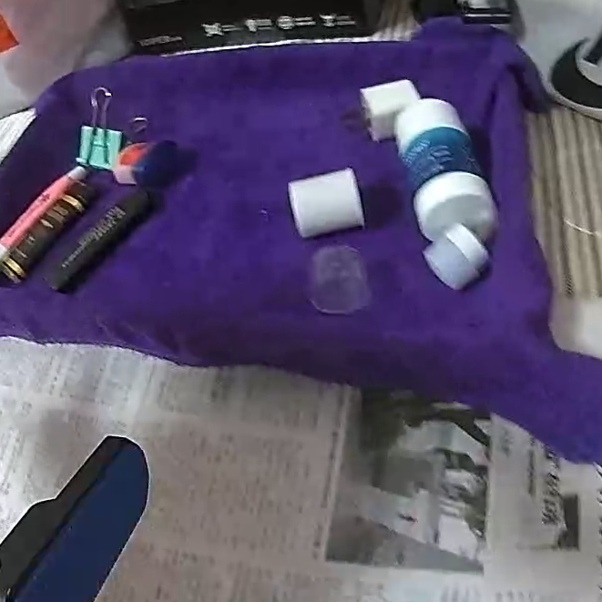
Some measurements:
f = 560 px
gripper aperture needed for the small white cylinder at pixel (326,203), in centimeters?
Answer:
roughly 3.4 cm
the white bottle how wide
(Unit: centimeters)
Answer:
Just about 3.4 cm.
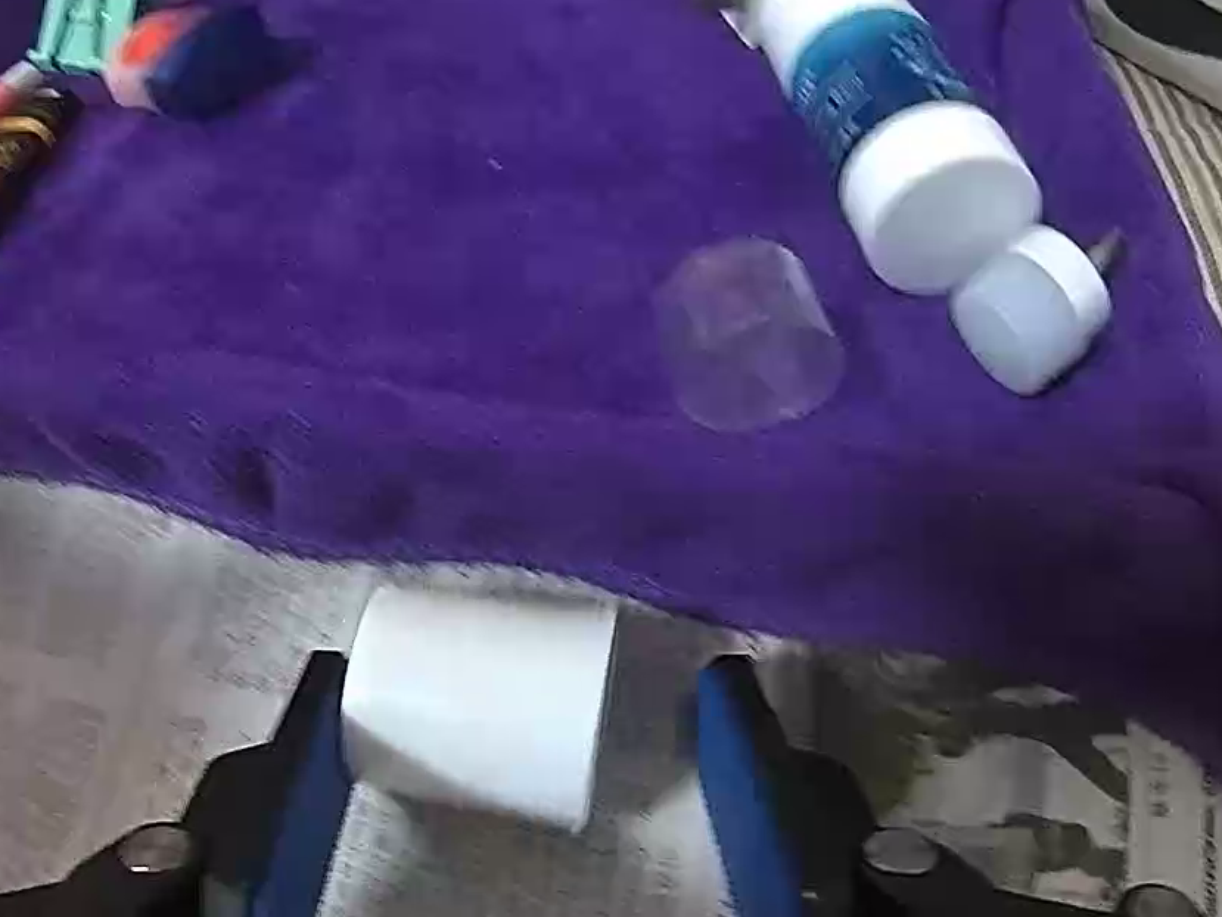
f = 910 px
gripper aperture needed for the white roll, in centimeters?
Answer:
roughly 3.2 cm
